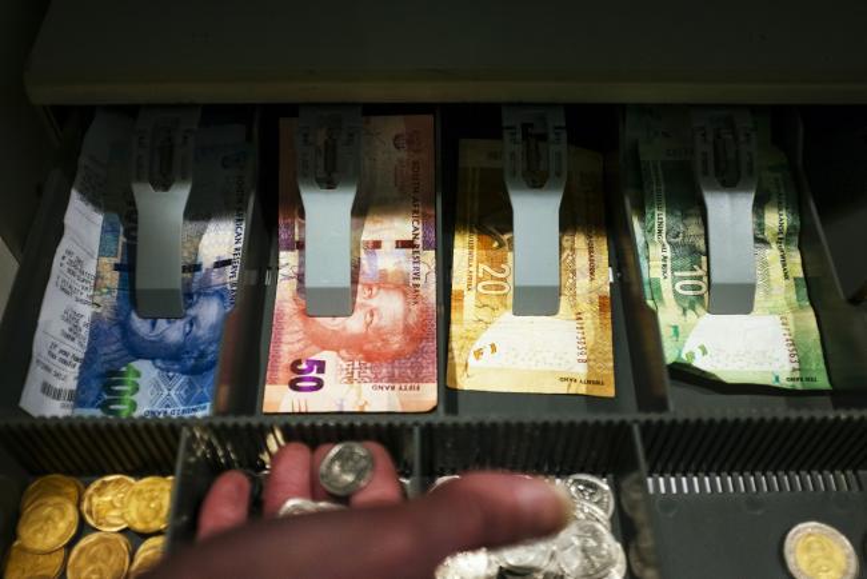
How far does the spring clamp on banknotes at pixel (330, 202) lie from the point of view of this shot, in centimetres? I'd estimate 55.4 cm.
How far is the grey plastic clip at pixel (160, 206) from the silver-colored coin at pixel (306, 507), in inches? approx 6.1 in
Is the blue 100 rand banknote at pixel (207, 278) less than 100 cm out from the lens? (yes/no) Yes.
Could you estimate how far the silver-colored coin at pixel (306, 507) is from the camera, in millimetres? 485 mm or so.
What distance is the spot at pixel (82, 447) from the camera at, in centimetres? That's 51.9 cm.
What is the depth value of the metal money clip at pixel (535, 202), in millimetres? 557 mm or so.
